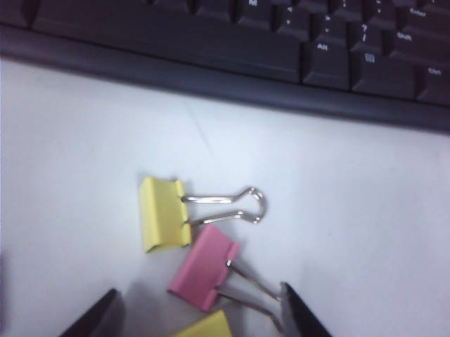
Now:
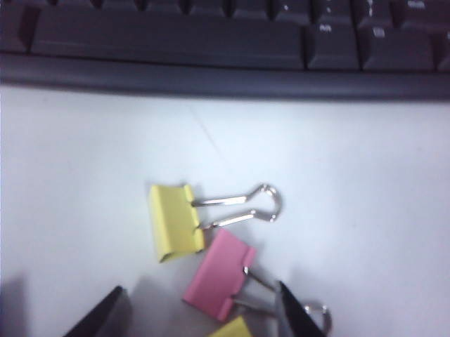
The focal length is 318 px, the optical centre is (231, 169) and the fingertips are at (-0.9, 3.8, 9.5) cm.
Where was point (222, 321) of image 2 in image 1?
[206, 311]
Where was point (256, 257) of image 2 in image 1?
[239, 252]
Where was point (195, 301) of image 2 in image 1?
[181, 292]
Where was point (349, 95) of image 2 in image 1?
[339, 113]
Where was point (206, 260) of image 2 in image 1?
[193, 253]
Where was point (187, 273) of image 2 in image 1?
[172, 264]
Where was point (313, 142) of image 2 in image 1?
[298, 153]
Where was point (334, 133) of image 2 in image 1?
[318, 147]
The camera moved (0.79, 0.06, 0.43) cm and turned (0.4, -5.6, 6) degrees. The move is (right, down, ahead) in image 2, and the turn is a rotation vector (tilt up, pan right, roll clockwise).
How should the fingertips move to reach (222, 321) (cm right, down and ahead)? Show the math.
Match in image 1: (206, 311)
Lens distortion: small
Corrected for the turn = (206, 311) rotated by (-0.4, 5.6, -6) degrees = (252, 314)
Disparity in x = 252 - 222 = 30 px
Pixels from centre = 252 - 231 = 21 px
Depth = (focal length * move right - pixels from centre * move ahead) / disparity = (318 * 0.79 - 21 * 0.43) / 30 = (251.22 - 9.03) / 30 = 242.19 / 30 = 8.1 cm
Right of the camera = (x - centre x) * depth / focal length = (222 - 231) * 8.1 / 318 = -0.2 cm
Down from the camera = (y - centre y) * depth / focal length = (321 - 169) * 8.1 / 318 = 3.9 cm
Offset = (right, down, depth) - fingertips = (-0.2, 3.9, 8.1) - (-0.9, 3.8, 9.5) = (0.7, 0.1, -1.4) cm
Would closing now pinch that exact spot? yes
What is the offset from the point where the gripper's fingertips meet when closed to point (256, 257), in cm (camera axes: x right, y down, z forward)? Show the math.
Match in image 1: (239, 252)
Lens distortion: small
Corrected for the turn = (239, 252) rotated by (-0.4, 5.6, -6) degrees = (279, 252)
Disparity in x = 279 - 256 = 23 px
Pixels from centre = 279 - 231 = 48 px
Depth = (focal length * move right - pixels from centre * move ahead) / disparity = (318 * 0.79 - 48 * 0.43) / 23 = (251.22 - 20.64) / 23 = 230.58 / 23 = 10.0 cm
Right of the camera = (x - centre x) * depth / focal length = (256 - 231) * 10.0 / 318 = 0.8 cm
Down from the camera = (y - centre y) * depth / focal length = (257 - 169) * 10.0 / 318 = 2.8 cm
Offset = (right, down, depth) - fingertips = (0.8, 2.8, 10.0) - (-0.9, 3.8, 9.5) = (1.7, -1.0, 0.5) cm
Would closing now pinch that exact spot? maybe
